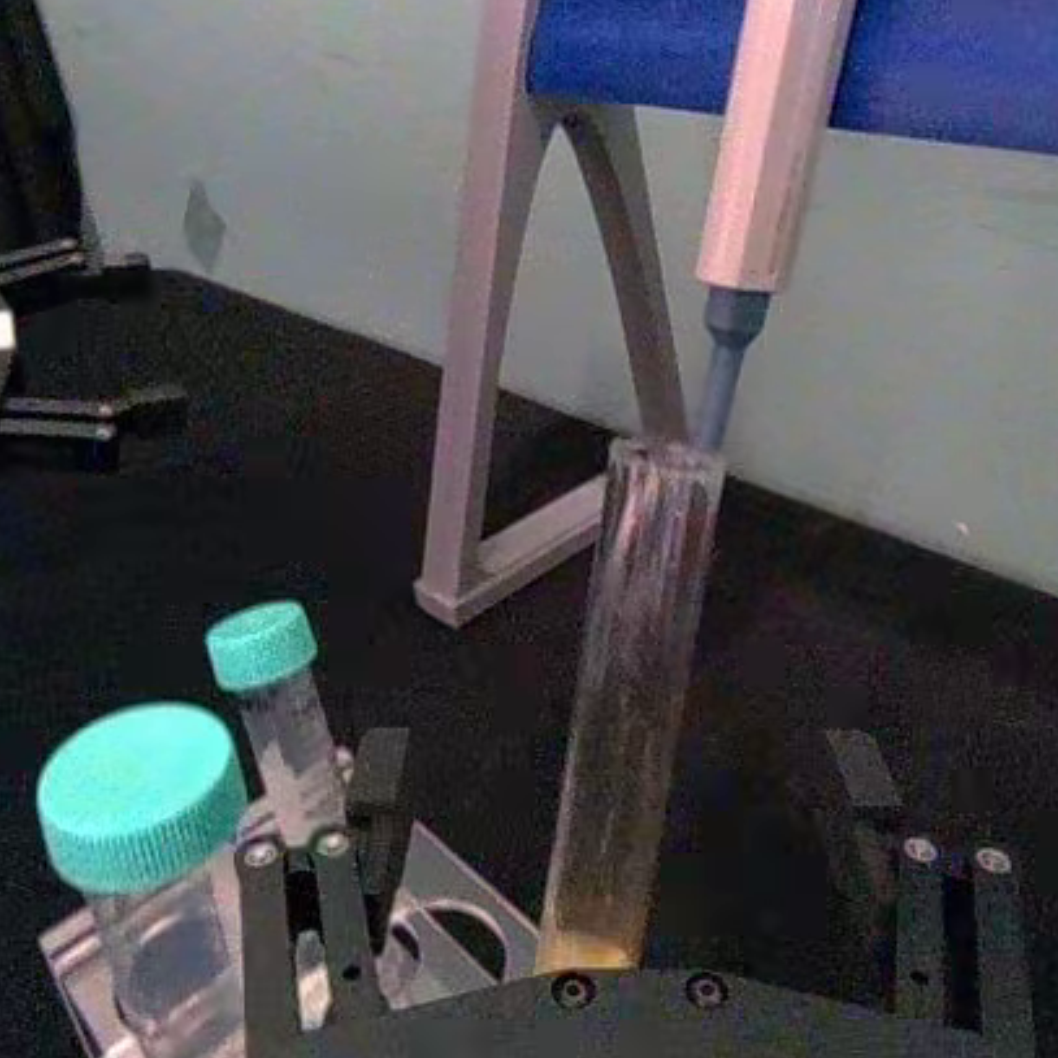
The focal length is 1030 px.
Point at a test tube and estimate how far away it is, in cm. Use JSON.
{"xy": [648, 573], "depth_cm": 15.7}
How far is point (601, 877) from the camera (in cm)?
17.3
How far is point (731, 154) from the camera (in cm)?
27.3
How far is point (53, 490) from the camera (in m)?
0.533
